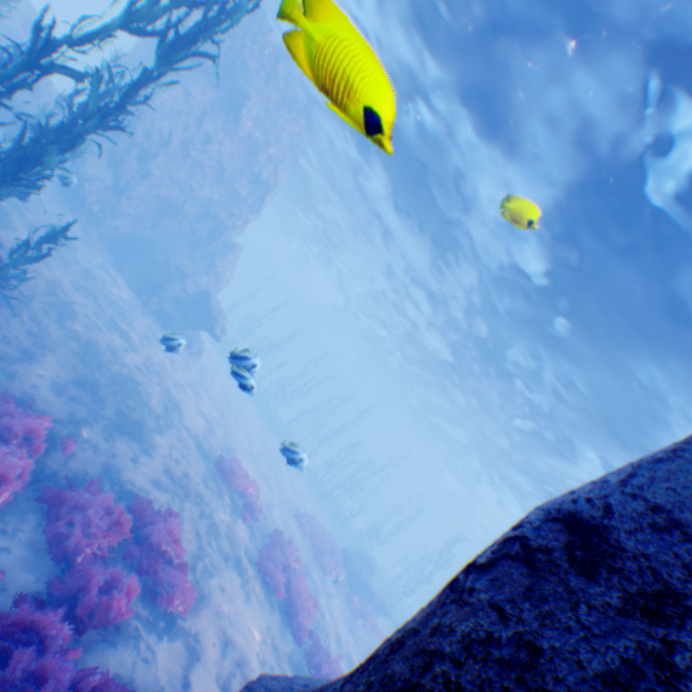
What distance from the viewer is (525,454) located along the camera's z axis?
1115 inches

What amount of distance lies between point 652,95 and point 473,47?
4831 millimetres

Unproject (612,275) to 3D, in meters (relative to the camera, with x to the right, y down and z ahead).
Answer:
(7.13, -1.91, 13.10)

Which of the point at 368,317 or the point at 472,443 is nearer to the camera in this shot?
the point at 472,443

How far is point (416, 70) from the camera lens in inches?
575

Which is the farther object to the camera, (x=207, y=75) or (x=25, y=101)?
(x=207, y=75)

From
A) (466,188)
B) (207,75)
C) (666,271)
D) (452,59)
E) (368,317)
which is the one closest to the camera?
(666,271)

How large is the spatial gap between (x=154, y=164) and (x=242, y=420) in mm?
15091

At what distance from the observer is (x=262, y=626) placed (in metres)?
11.1

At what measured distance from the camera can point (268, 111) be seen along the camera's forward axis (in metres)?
24.2

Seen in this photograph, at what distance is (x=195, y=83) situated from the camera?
2105 centimetres

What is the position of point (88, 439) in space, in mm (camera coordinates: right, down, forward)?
(-5853, 2100, 9894)

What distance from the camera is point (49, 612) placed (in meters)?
5.28

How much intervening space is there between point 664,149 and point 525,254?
6.18m

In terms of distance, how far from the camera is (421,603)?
81042 millimetres

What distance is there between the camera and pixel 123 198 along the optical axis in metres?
20.7

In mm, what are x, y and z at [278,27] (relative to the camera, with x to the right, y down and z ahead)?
(-3195, -14804, 20978)

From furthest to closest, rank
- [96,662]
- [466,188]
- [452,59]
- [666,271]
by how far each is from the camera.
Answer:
1. [466,188]
2. [452,59]
3. [666,271]
4. [96,662]

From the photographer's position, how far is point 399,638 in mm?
2108

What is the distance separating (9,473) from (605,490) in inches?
336

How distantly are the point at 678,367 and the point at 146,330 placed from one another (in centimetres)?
1858

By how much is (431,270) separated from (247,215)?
1108cm

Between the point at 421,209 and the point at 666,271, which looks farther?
the point at 421,209
